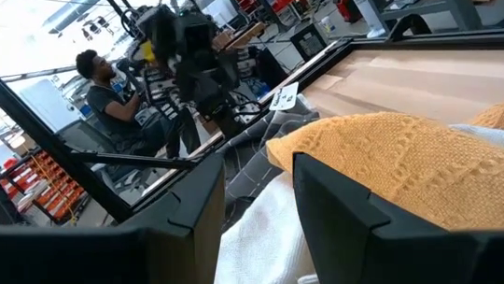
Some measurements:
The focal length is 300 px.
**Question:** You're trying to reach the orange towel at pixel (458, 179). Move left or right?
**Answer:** right

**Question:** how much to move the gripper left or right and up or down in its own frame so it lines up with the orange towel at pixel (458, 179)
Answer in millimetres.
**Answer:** right 116, then down 36

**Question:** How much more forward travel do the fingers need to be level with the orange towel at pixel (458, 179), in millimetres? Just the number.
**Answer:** 48

